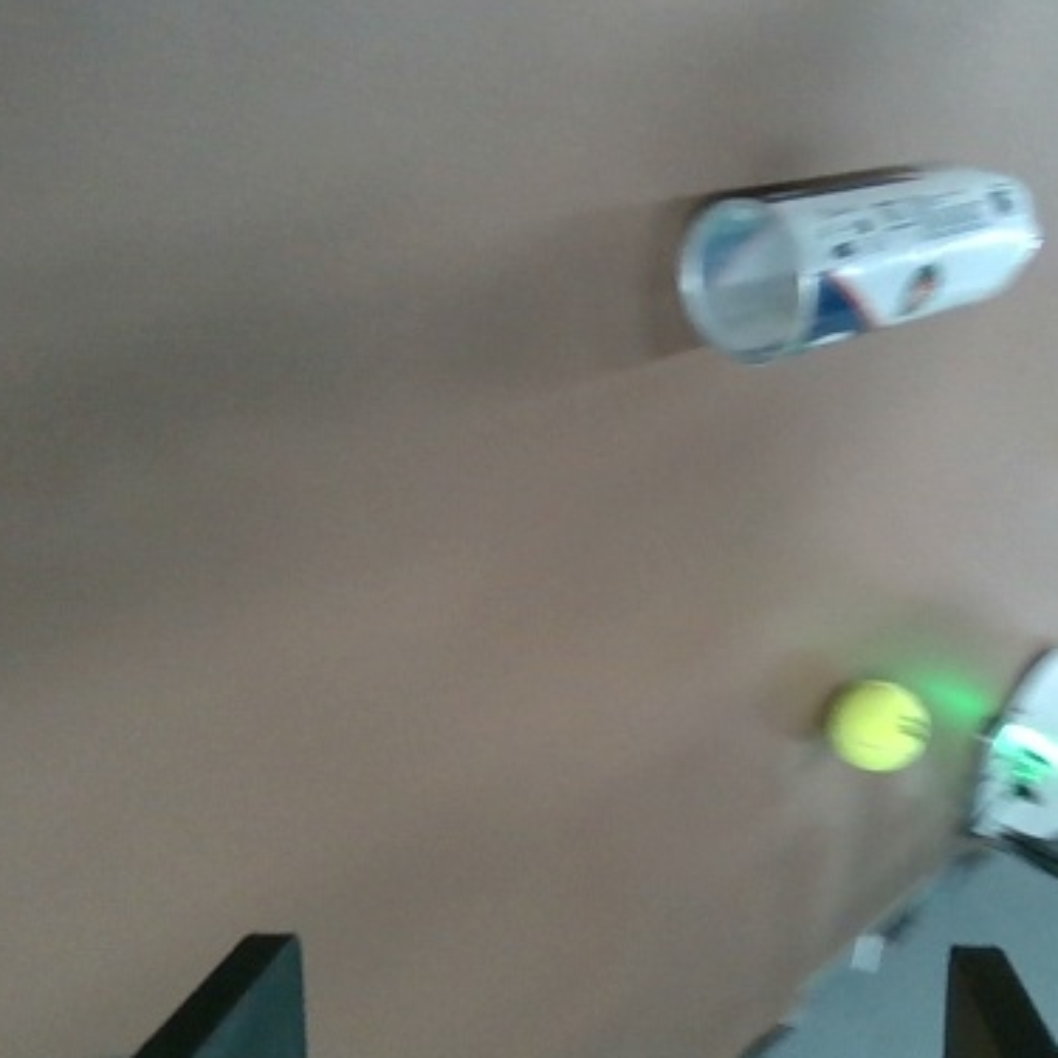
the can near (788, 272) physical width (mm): 68
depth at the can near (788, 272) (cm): 49
